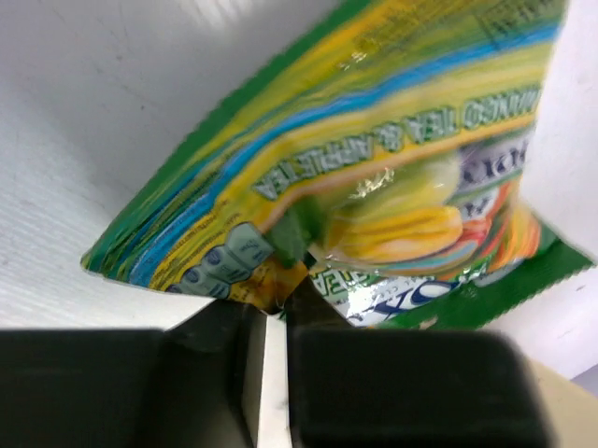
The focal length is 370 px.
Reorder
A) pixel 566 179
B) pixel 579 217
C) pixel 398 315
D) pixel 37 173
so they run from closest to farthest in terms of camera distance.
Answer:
pixel 37 173
pixel 398 315
pixel 566 179
pixel 579 217

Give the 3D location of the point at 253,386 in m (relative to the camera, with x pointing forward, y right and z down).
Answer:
(0.105, -0.011, 0.046)

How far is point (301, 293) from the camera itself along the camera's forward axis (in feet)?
0.34

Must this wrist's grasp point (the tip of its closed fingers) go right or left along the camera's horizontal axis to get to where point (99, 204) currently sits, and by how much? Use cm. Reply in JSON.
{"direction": "left", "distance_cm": 5.6}

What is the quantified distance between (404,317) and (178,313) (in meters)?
0.10

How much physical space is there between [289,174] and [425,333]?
0.07 metres

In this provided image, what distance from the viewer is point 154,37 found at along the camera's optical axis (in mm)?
92

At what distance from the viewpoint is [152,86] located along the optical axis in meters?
0.10

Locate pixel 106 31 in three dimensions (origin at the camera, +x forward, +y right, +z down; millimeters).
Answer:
(88, -45, -48)

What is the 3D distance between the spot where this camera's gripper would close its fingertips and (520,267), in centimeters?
10.4

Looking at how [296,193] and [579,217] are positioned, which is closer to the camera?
[296,193]

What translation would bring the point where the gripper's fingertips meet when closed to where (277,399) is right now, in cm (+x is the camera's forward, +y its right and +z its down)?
(10.1, -0.4, 10.2)

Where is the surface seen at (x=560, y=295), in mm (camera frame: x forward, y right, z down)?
(318, 235, 60)

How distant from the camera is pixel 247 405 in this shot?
0.09m

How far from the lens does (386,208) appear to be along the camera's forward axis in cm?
10.6

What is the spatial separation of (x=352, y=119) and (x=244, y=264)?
49 mm

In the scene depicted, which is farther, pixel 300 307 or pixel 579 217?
pixel 579 217

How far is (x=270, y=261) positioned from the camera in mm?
107

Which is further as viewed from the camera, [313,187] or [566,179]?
[566,179]

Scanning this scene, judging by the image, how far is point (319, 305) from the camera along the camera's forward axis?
0.10 m

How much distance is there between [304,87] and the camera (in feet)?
0.31

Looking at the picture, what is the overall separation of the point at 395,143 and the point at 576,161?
0.522ft

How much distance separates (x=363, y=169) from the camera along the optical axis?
0.10 meters

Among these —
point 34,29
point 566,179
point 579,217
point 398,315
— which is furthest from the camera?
point 579,217

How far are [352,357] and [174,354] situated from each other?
0.02 m

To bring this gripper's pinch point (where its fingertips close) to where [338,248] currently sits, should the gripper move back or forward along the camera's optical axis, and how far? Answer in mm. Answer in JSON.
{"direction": "back", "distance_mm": 37}

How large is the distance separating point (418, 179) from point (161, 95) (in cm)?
7.6
